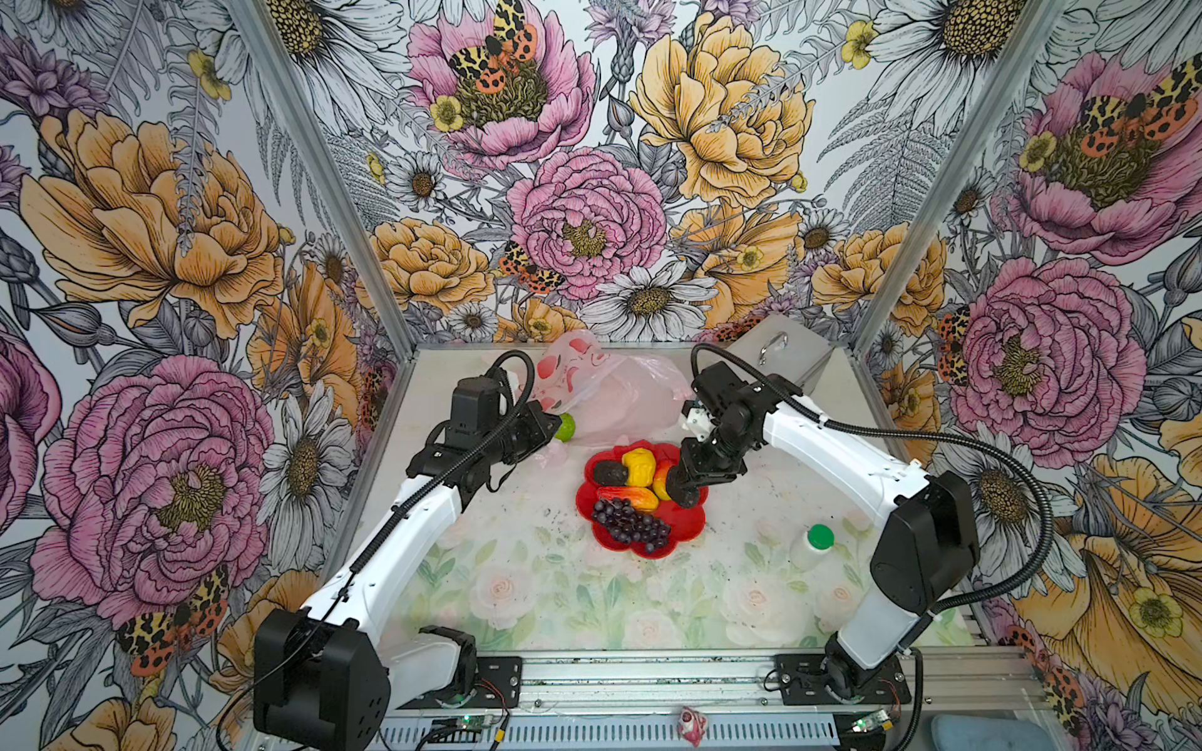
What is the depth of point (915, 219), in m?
1.02
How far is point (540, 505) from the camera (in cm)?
95.6
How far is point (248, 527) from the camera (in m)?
0.74
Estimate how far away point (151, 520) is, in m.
0.58
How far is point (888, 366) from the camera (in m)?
1.18
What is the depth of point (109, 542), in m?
0.54
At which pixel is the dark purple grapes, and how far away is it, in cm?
(625, 522), 87.6 cm
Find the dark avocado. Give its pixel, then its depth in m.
(609, 474), 0.909 m
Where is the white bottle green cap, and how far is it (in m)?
(812, 546), 0.804 m
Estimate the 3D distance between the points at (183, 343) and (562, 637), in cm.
70.0
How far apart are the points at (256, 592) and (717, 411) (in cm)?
77.7
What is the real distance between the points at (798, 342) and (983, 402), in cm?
34.5
